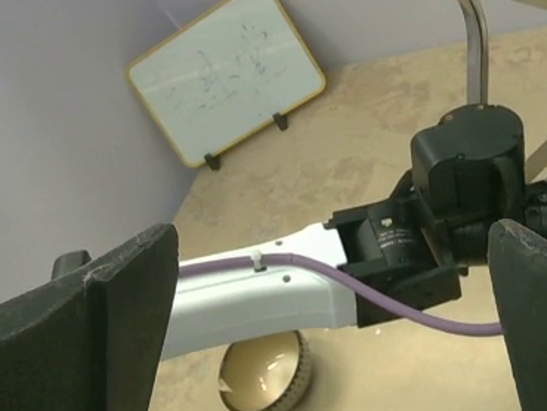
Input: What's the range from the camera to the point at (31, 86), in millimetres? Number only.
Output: 911
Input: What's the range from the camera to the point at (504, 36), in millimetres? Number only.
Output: 796
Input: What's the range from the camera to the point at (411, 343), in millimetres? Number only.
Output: 618
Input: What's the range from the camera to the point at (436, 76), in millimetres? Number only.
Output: 838
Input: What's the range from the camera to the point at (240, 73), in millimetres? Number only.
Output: 987
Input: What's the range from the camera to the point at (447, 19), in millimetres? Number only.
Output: 835
